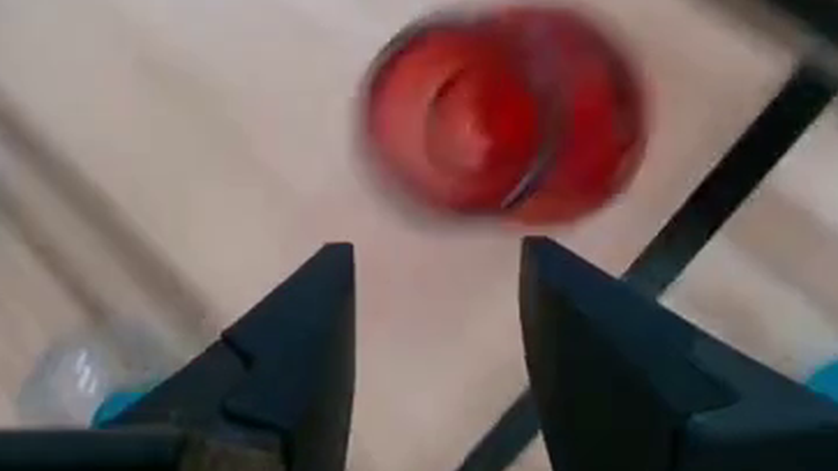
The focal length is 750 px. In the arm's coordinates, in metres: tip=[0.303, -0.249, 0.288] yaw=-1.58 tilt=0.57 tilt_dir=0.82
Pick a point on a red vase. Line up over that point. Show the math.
Red vase: at (504, 118)
Spot straight below the gripper: (593, 206)
Offset right in the picture ≈ -0.005 m
Offset up in the picture ≈ 0.024 m
Picture right, in the arm's axes = (cos(yaw), sin(yaw)) = (cos(-1.58), sin(-1.58)) = (-0.009, -1.000)
Picture up, in the arm's axes = (-sin(yaw), cos(yaw)) = (1.000, -0.009)
Move = offset right · picture right + offset up · picture up = -0.005 · (-0.009, -1.000) + 0.024 · (1.000, -0.009) = (0.024, 0.005) m
New position = tip + move = (0.303, -0.249) + (0.024, 0.005) = (0.327, -0.244) m
Distance to move = √(0.024² + 0.005²) = 0.025 m
Lined up already (within 0.02 m)? 0.025 ≥ 0.02, so no
